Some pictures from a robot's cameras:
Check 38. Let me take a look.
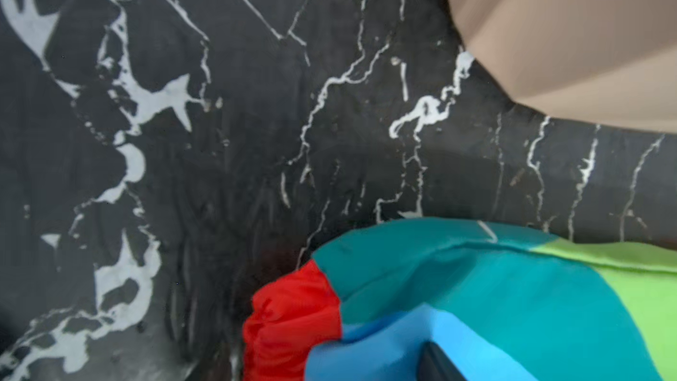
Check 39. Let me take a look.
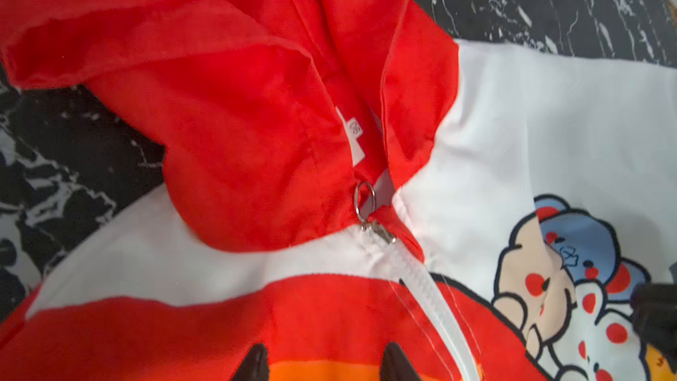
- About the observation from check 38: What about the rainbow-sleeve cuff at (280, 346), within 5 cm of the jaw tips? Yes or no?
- Yes
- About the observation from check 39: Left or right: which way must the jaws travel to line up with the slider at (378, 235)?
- Right
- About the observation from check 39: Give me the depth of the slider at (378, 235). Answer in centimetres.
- About 16.0 cm
